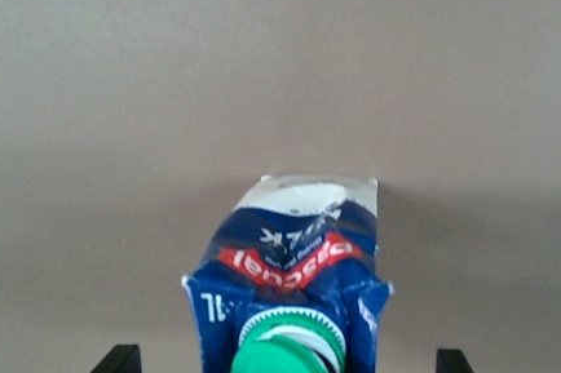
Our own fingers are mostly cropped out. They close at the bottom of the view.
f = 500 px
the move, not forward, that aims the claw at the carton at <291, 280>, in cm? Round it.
0 cm left / 3 cm up
